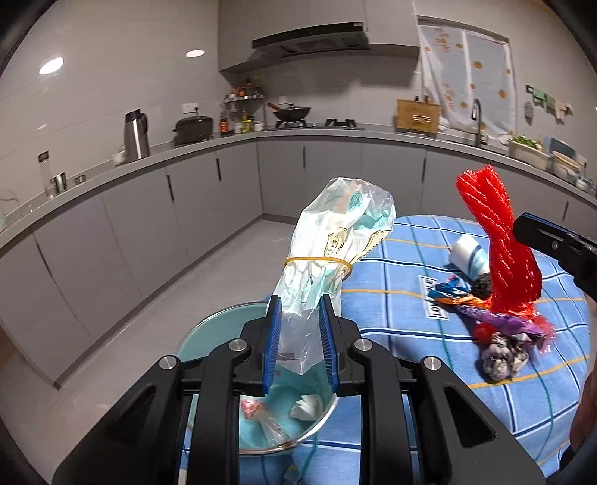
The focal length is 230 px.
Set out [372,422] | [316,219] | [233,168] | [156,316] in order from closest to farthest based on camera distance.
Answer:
[372,422], [316,219], [156,316], [233,168]

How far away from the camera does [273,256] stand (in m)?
1.53

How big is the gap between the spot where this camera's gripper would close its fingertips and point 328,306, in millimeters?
28

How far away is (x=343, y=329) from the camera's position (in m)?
0.09

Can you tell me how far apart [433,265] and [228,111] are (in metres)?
2.25

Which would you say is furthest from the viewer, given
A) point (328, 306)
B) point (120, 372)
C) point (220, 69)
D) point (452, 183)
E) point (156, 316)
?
point (220, 69)

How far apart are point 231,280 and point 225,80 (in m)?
1.93

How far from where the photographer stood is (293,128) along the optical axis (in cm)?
155.7

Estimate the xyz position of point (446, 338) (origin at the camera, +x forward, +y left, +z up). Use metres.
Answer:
(0.234, -0.189, -0.119)

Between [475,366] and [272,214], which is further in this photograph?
[272,214]

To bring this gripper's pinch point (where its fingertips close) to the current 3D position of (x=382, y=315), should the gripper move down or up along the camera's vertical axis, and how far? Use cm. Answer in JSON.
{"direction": "down", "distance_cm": 5.6}

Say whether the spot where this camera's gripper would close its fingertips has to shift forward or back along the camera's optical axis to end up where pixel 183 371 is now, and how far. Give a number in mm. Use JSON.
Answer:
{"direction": "back", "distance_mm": 65}

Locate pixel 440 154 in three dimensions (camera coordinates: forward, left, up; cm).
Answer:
(114.7, -87.4, 56.0)

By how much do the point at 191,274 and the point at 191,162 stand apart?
700mm

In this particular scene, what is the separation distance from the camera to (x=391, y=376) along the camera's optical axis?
0.201 feet

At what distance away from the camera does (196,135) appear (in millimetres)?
1375

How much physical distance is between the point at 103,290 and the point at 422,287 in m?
1.24

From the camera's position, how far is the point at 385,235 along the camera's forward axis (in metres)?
0.17

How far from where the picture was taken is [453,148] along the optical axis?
3.536 ft

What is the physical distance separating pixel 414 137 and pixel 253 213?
1338 millimetres

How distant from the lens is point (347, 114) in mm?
1756

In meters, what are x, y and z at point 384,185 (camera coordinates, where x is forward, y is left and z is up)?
(1.418, -0.565, 0.394)

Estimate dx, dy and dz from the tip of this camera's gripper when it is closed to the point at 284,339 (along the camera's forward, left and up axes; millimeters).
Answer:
(2, 9, -22)

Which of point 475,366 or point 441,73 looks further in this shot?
point 441,73

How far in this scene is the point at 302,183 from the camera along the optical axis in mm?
1683

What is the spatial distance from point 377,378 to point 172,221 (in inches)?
51.91

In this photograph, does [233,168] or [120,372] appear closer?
[120,372]
